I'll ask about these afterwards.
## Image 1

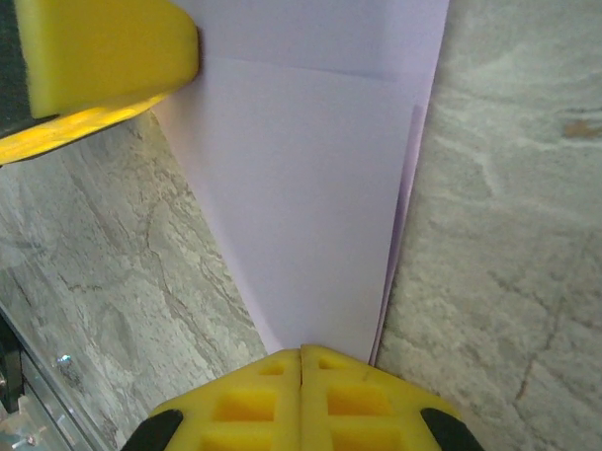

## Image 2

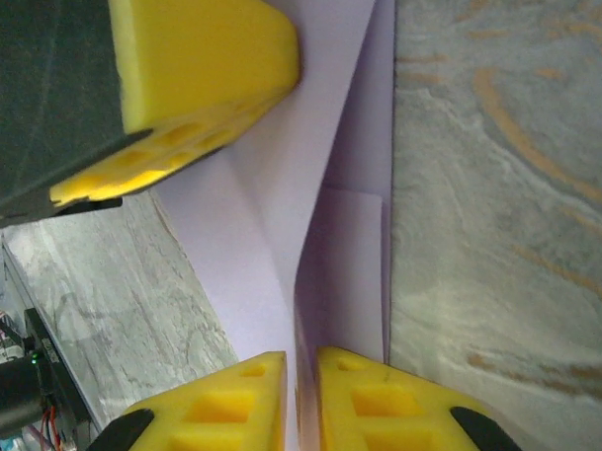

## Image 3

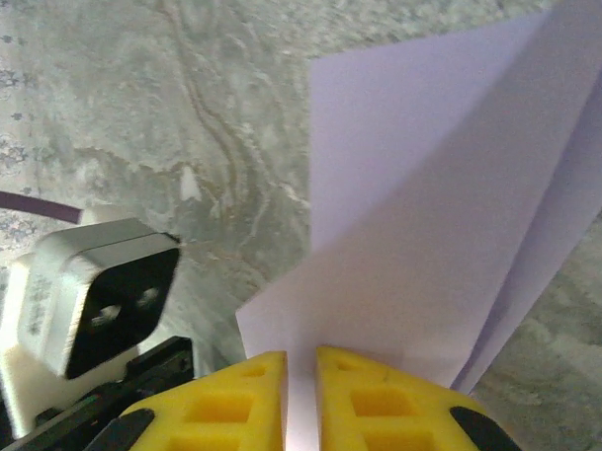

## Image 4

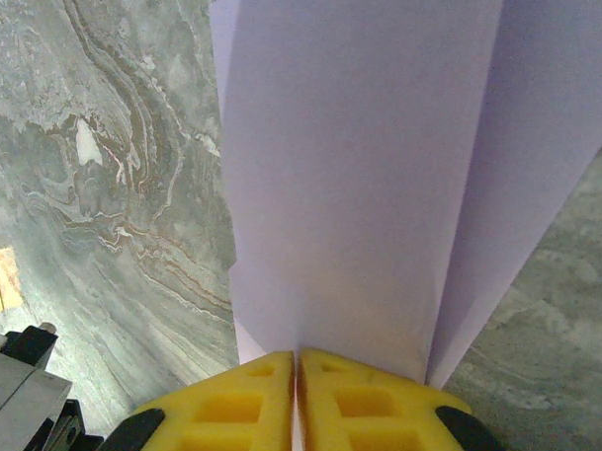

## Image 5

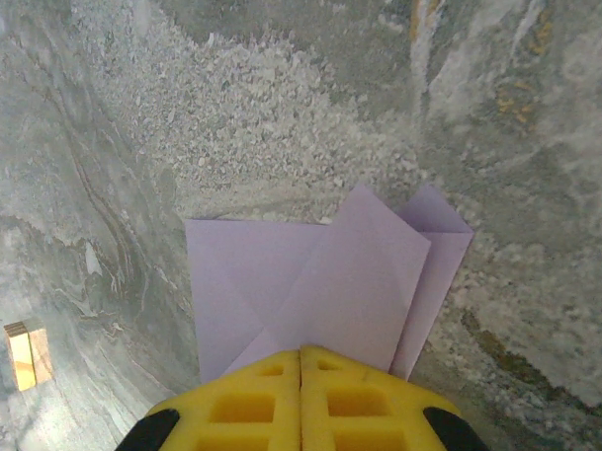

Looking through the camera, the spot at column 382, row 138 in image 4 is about 67mm away.
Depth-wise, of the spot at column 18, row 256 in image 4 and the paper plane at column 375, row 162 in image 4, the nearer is the paper plane at column 375, row 162 in image 4.
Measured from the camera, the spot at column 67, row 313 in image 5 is 250mm away.
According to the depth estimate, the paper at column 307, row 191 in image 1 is 86mm from the camera.
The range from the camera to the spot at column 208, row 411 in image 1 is 65mm.
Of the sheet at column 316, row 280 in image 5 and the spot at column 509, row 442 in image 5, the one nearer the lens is the spot at column 509, row 442 in image 5.
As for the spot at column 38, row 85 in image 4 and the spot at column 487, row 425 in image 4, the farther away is the spot at column 38, row 85 in image 4.
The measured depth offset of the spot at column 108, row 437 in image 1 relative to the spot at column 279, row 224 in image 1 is 101mm.
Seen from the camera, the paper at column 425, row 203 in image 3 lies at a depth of 93mm.
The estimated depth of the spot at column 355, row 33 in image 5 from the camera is 71mm.
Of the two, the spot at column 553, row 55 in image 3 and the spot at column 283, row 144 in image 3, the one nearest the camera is the spot at column 553, row 55 in image 3.
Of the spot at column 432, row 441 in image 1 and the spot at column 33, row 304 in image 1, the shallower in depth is the spot at column 432, row 441 in image 1.
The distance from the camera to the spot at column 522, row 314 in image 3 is 79mm.
